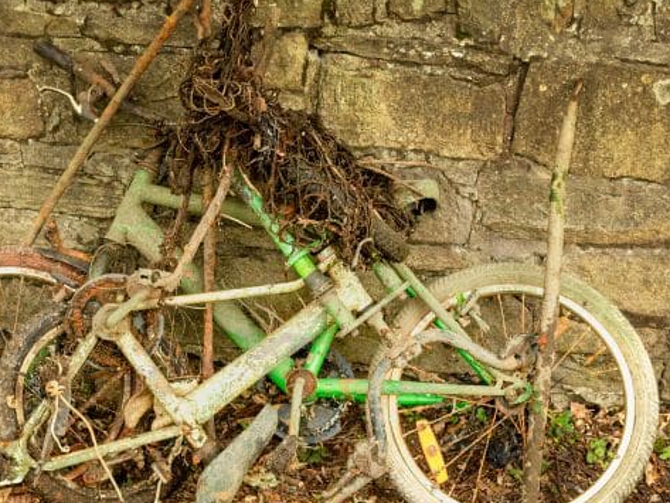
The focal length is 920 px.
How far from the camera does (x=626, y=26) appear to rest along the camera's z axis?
3.50 meters

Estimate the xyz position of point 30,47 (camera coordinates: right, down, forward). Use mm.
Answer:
(-1217, -815, 3624)

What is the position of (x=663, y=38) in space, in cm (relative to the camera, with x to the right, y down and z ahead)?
(123, -79, 351)

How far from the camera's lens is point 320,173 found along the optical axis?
315 centimetres

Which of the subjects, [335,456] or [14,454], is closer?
[14,454]

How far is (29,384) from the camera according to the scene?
3.27m

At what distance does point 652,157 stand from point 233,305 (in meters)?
1.72

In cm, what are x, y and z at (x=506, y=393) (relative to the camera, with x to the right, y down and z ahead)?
(59, 49, 323)

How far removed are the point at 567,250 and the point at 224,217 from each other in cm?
138

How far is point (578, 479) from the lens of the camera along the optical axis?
3.58 metres

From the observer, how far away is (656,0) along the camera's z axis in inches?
137

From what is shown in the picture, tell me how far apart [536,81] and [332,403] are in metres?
1.46

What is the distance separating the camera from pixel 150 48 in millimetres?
3221

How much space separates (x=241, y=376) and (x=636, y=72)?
1864 millimetres

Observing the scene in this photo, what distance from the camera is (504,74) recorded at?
3576 millimetres

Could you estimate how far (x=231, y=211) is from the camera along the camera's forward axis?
342 cm

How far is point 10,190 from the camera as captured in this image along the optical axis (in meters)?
3.80

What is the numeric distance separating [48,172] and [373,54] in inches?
55.7

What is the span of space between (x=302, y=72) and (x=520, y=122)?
2.85 feet

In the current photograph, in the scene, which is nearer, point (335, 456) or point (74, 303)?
point (74, 303)
